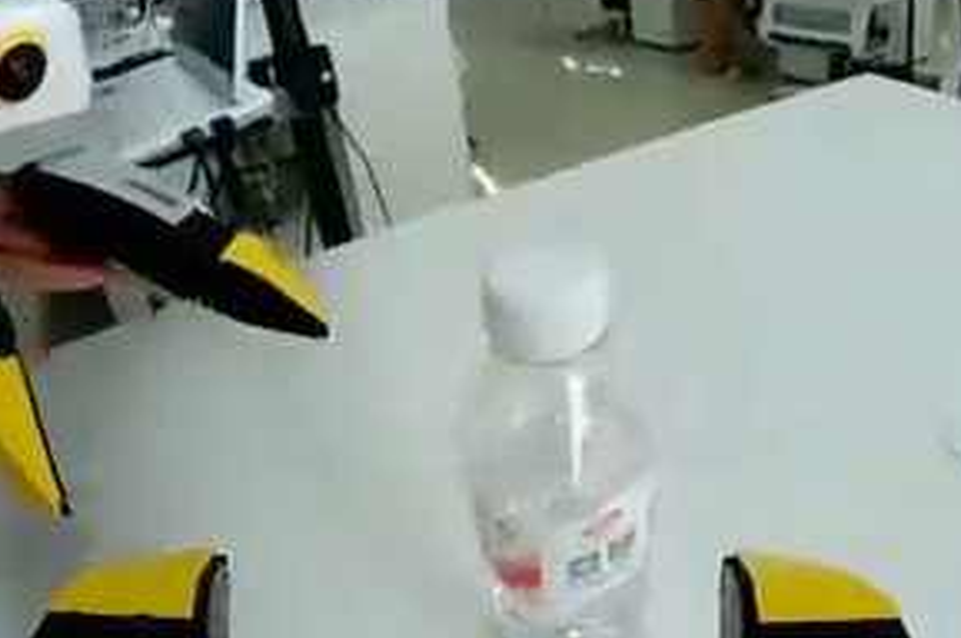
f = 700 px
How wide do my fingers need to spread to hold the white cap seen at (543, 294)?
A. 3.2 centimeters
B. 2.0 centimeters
A
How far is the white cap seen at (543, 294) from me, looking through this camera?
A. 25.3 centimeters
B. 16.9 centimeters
B
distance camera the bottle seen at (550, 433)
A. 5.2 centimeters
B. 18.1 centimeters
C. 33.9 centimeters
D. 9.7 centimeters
B
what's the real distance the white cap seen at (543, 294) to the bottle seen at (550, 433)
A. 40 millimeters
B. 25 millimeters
A
